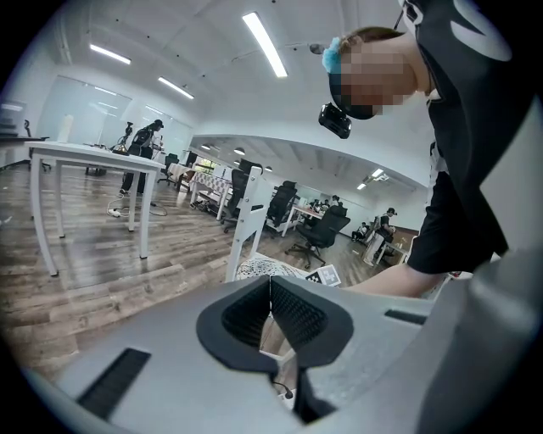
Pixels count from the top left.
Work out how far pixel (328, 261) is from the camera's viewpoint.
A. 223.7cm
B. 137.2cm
A
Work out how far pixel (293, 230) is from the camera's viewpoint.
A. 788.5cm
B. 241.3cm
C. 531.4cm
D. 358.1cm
D
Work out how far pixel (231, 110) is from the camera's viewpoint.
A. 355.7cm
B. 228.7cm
A
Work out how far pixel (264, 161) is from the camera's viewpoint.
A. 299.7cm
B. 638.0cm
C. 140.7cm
B
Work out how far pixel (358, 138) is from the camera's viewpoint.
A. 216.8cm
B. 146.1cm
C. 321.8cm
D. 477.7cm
A
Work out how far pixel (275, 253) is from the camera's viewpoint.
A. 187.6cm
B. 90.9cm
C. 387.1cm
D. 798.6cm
A
